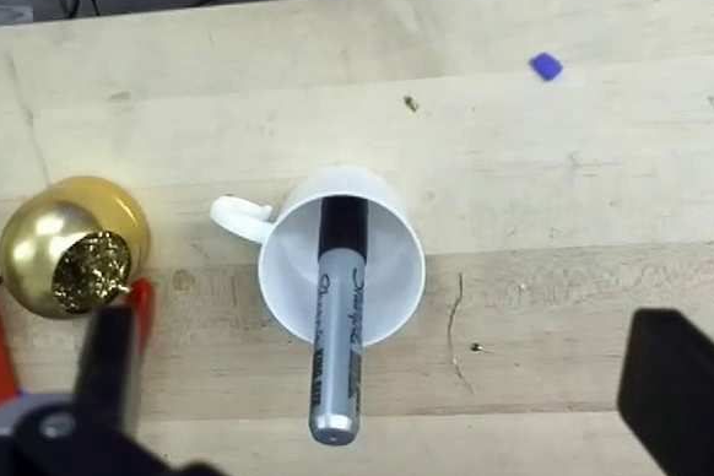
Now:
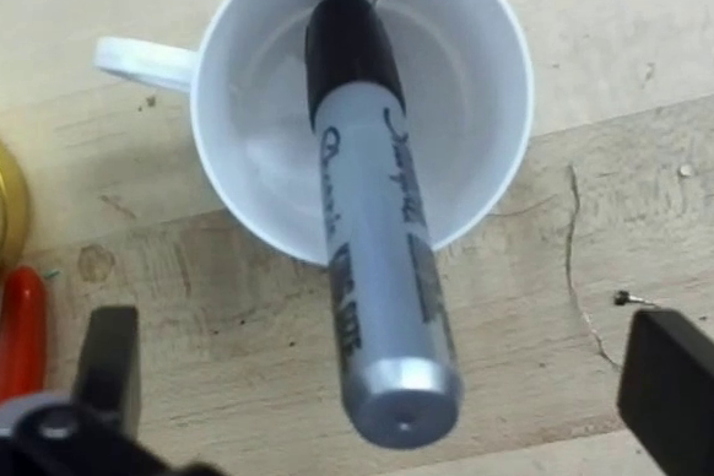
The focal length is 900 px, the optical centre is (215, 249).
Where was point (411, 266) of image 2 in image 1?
[349, 368]
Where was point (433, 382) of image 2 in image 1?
[347, 426]
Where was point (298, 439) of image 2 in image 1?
[284, 393]
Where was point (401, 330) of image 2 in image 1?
[338, 400]
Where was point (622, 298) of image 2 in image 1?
[475, 347]
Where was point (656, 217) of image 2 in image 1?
[502, 308]
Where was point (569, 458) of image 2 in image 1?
[431, 425]
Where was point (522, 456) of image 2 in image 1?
[405, 420]
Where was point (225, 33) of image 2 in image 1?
[281, 224]
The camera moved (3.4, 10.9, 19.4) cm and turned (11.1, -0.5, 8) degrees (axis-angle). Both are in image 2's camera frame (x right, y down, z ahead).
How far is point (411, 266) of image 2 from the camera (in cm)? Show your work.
Match in image 1: (349, 368)
Lens distortion: small
Without the rotation = (349, 368) rotated by (-11.1, 0.5, -8) degrees = (392, 530)
Shift in y = 530 - 266 = 264 px
Pixels from centre = 530 - 249 = 281 px
Depth = (focal length * move down - pixels from centre * move ahead) / shift = (900 * 10.9 - 281 * 19.4) / 264 = (9810 - 5451.4) / 264 = 4358.6 / 264 = 16.5 cm
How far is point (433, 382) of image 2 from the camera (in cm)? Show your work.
Match in image 1: (347, 426)
Lens distortion: small
Without the rotation = (347, 426) rotated by (-11.1, 0.5, -8) degrees = (400, 594)
Shift in y = 594 - 382 = 212 px
Pixels from centre = 594 - 249 = 345 px
Depth = (focal length * move down - pixels from centre * move ahead) / shift = (900 * 10.9 - 345 * 19.4) / 212 = (9810 - 6693) / 212 = 3117 / 212 = 14.7 cm
